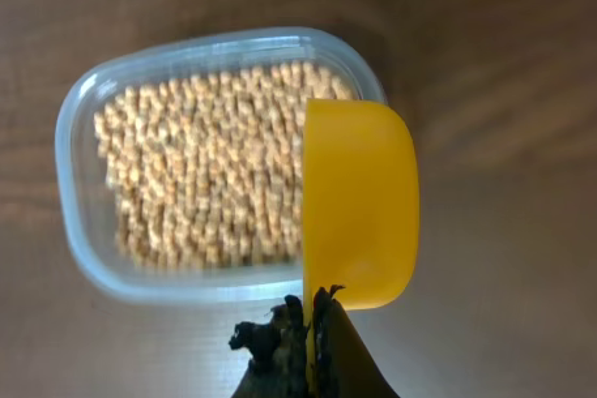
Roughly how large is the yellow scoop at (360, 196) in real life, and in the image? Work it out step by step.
Real size ≈ 5.7 cm
Edges: (360, 102), (360, 308)
Size in pixels = 308 - 102 = 206 px
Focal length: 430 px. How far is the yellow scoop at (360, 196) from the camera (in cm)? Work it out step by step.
Distance from the camera = focal length × real size / size in pixels = 430 × 5.7 / 206 = 11.9 cm
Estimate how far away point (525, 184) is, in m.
0.237
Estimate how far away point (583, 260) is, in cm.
23.5
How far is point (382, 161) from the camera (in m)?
0.112
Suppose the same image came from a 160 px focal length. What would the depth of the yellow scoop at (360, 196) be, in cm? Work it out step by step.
Distance from the camera = focal length × real size / size in pixels = 160 × 5.7 / 206 = 4.4 cm
